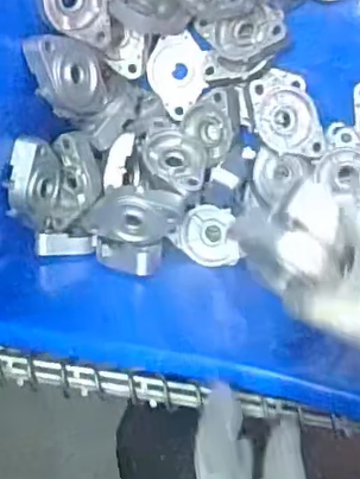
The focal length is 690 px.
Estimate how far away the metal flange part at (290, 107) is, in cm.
68.1
